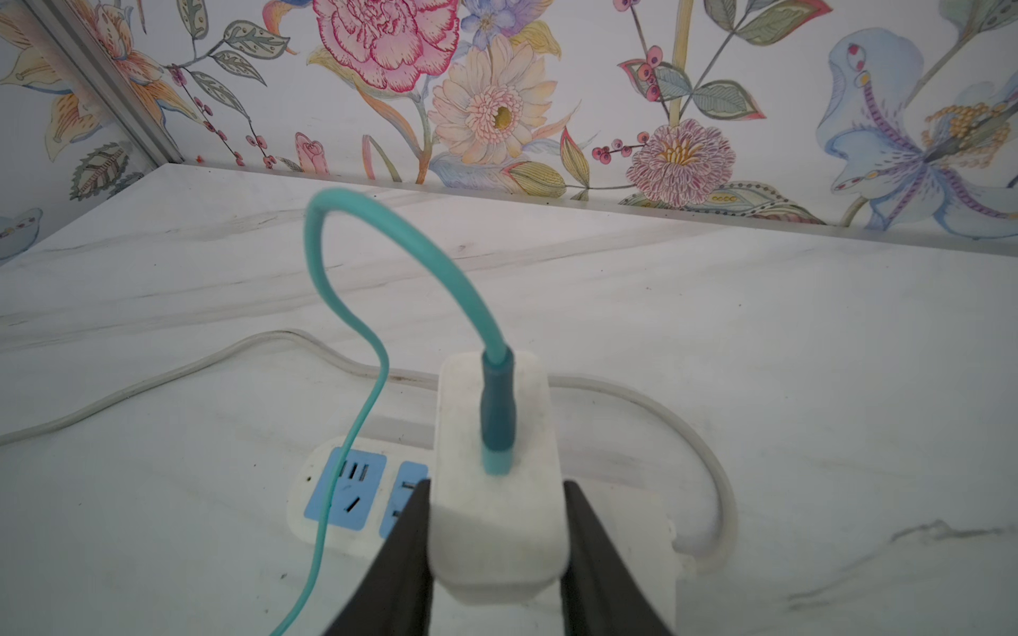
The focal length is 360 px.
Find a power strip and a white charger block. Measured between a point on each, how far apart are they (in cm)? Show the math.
Power strip: at (383, 469), depth ≈ 18.8 cm
White charger block: at (496, 524), depth ≈ 7.5 cm
Offset across the image ≈ 7.1 cm
Depth offset = 18.8 - 7.5 = 11.3 cm
Distance = sqrt(offset across the image^2 + depth offset^2) = sqrt(7.1^2 + 11.3^2) = 13.3 cm
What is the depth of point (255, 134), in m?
0.477
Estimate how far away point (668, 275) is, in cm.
29.7
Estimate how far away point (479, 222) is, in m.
0.363
